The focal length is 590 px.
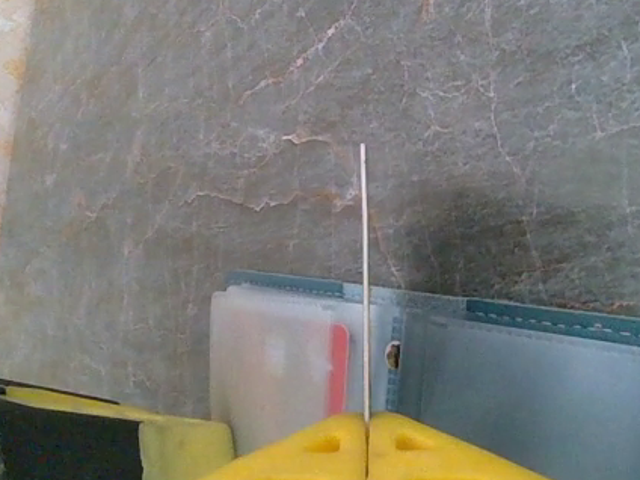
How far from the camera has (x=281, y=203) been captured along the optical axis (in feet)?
0.63

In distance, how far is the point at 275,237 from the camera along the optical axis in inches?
7.54

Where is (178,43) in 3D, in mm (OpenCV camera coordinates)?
(-62, -86, 261)

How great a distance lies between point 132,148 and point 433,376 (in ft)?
0.68

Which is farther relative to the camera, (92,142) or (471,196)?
(92,142)

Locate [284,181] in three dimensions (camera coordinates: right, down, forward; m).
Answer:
(-0.011, -0.019, 0.191)

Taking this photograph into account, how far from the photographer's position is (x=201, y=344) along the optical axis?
0.724ft

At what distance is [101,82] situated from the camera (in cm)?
33.2

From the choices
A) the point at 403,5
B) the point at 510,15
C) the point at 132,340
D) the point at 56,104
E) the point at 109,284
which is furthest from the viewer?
the point at 56,104

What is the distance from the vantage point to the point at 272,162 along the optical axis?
197 mm

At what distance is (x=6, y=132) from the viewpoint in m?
0.55

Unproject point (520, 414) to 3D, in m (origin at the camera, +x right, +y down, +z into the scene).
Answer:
(0.041, 0.036, 0.119)

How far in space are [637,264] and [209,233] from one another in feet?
0.52

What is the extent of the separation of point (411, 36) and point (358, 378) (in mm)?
89

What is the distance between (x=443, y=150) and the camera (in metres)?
0.14

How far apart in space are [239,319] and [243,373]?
0.02m

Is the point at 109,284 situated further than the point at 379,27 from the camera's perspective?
Yes

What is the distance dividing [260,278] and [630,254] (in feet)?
0.39

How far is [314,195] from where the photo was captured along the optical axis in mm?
178

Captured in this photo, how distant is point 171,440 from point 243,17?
0.15 metres

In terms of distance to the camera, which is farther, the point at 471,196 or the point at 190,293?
the point at 190,293

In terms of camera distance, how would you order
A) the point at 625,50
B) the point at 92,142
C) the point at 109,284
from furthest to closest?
the point at 92,142 > the point at 109,284 > the point at 625,50

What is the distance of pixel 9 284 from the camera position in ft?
1.43
